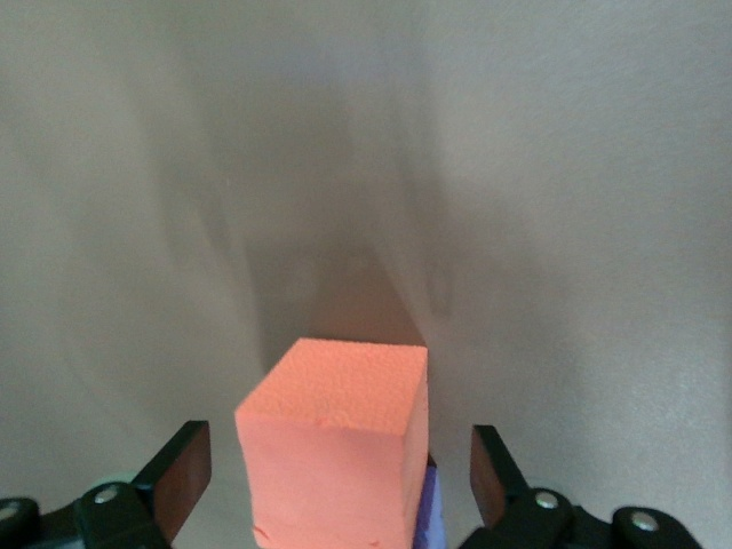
1. For point column 609, row 428 and point column 606, row 80, which is farther from the camera? Tell me briefly.
Point column 609, row 428, it's more distant.
2. Determine whether point column 80, row 304 is located at a distance greater than 0.5 m from the camera.
No.
3. What depth does the camera see the brown counter at pixel column 549, row 172 at? Tell me briefly.
That's 0.151 m.
4. Give the depth of point column 263, row 154 relative to the camera. Tell me briefly.
About 0.181 m.
5. How far does point column 151, row 426 lie from the point of view of this shot? Tell me briefly.
It's 0.257 m away.
6. Compute the depth of point column 292, row 367 in camera coordinates. Tell me briefly.
0.171 m from the camera.
7. how far between the brown counter at pixel column 549, row 172 and point column 151, row 426
Tell me briefly.
About 0.249 m, straight-line.
